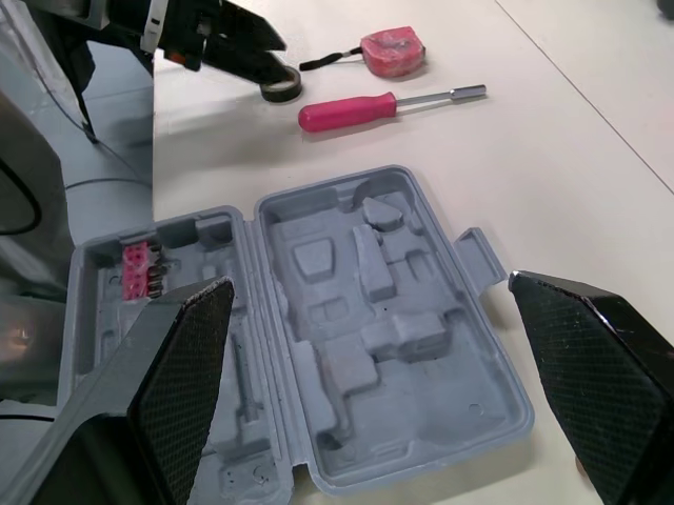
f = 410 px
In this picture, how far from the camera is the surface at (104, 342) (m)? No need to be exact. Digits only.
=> 0.26
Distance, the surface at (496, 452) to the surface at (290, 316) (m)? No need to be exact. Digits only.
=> 0.14
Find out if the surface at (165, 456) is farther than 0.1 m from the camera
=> No
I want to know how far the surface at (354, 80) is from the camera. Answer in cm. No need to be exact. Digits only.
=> 40
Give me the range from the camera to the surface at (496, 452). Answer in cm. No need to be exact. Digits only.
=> 21
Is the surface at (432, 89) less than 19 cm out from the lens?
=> No
